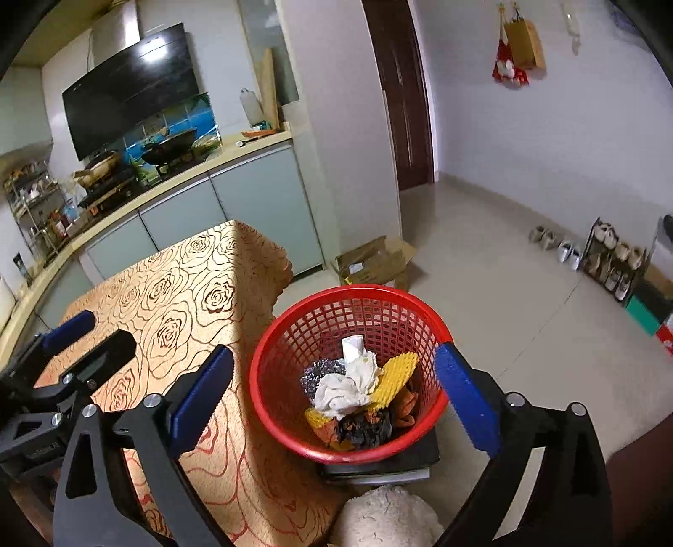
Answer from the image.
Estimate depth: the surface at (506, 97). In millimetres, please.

1104 mm

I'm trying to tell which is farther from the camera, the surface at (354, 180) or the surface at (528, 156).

the surface at (528, 156)

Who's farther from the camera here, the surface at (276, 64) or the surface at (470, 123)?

the surface at (470, 123)

